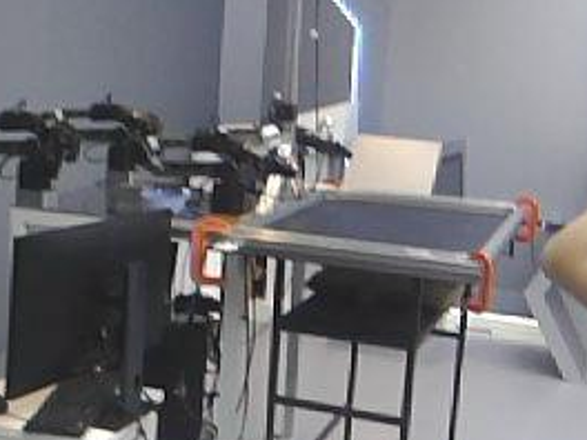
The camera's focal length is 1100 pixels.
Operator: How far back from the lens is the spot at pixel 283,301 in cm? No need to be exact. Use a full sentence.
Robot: The distance between the lens and the spot at pixel 283,301 is 324cm.
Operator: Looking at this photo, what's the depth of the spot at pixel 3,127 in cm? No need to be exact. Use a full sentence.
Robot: From the viewpoint of this photo, the spot at pixel 3,127 is 321cm away.
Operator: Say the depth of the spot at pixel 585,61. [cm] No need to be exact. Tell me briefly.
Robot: The camera depth at the spot at pixel 585,61 is 566cm.
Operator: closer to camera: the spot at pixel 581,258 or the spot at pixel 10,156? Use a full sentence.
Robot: The spot at pixel 581,258 and the spot at pixel 10,156 differ in depth, and the closer of them is the spot at pixel 581,258.
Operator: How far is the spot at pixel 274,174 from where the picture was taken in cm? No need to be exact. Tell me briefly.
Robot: The spot at pixel 274,174 sits 319cm from the camera.
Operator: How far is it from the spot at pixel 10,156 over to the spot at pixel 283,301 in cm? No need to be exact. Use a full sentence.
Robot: The segment joining the spot at pixel 10,156 and the spot at pixel 283,301 has a length of 93cm.
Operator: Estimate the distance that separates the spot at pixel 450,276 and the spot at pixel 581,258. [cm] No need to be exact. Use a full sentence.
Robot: From the spot at pixel 450,276 to the spot at pixel 581,258 it is 157cm.
